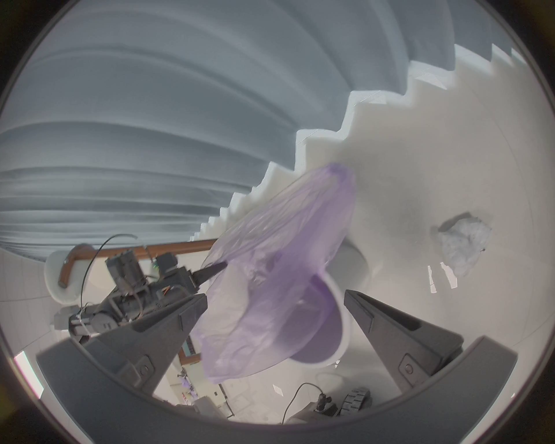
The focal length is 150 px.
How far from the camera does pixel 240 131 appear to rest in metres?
0.319

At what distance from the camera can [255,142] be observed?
35.2 cm

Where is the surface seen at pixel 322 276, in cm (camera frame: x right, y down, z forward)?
(5.7, 6.8, 18.0)

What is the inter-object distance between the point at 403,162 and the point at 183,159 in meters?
0.582

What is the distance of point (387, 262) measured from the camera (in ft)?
1.021

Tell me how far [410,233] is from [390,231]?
0.049 meters

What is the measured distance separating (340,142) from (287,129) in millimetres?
168

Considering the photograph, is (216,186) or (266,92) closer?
(266,92)

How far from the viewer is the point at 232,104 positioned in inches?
11.48

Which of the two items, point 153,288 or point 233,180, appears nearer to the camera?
point 153,288

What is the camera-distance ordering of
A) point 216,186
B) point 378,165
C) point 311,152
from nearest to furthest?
point 378,165, point 311,152, point 216,186

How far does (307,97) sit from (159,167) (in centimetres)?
41.9

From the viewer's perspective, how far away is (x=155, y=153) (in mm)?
307

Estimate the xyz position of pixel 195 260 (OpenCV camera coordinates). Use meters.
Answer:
(-0.811, 0.366, 1.346)

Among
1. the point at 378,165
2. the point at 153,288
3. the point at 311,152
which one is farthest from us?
the point at 311,152

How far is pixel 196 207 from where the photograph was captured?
72.4cm

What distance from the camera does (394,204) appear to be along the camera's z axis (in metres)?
0.301

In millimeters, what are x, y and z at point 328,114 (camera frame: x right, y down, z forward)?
(127, -270, 308)

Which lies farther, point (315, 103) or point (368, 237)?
point (368, 237)

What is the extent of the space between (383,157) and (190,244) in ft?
2.090

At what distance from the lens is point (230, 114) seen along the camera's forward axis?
29.6cm

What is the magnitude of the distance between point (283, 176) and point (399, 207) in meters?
0.398

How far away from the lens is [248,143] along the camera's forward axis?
338 mm
